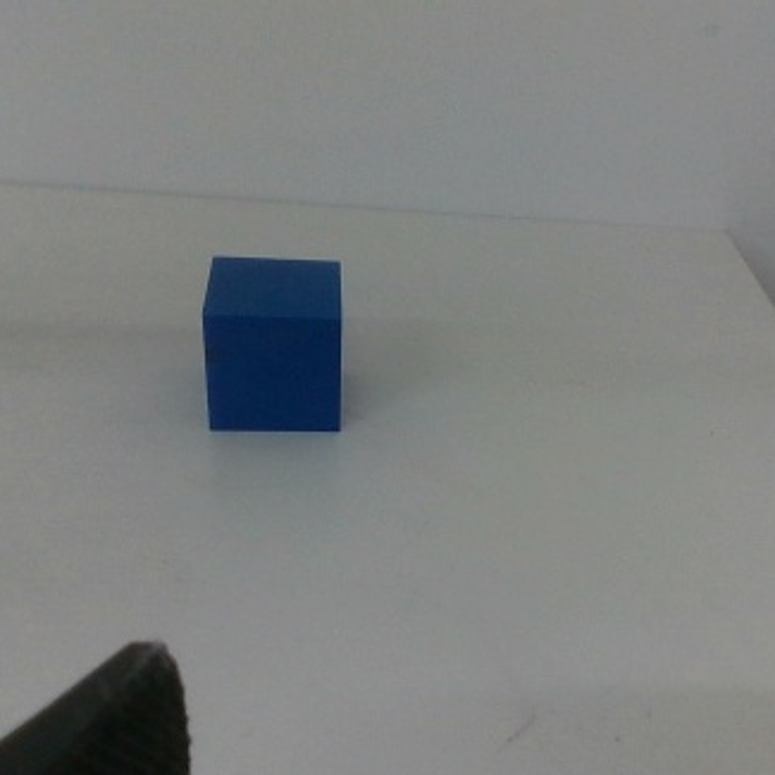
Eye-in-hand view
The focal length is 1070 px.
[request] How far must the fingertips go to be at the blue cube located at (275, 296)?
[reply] 32.3 centimeters
